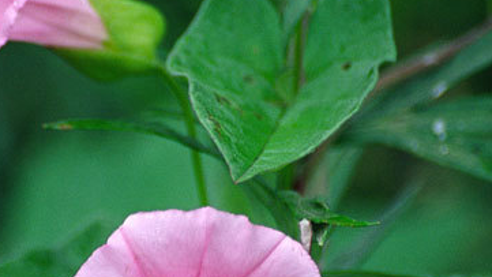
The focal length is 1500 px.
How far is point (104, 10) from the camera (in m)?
0.305
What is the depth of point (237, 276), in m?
0.257
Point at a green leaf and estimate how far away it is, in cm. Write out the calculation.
Location: (255, 68)
Edge pixels: (195, 109), (389, 14)
Size in pixels = √((389 - 195)² + (109 - 14)²) = 216 px
True size ≈ 3.8 cm
Depth = focal length · true size / size in pixels = 1500 · 3.8 / 216 = 26.4 cm
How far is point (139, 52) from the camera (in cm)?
30.2
